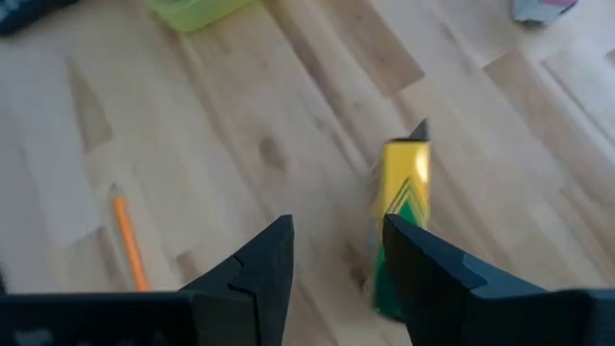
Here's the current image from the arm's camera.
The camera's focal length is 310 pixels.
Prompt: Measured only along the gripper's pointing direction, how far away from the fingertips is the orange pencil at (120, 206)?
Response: 14.5 cm forward.

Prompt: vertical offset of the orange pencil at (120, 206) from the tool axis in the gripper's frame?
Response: Move 6.4 cm down.

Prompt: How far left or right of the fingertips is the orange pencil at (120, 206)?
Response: For the orange pencil at (120, 206): 17.7 cm left.

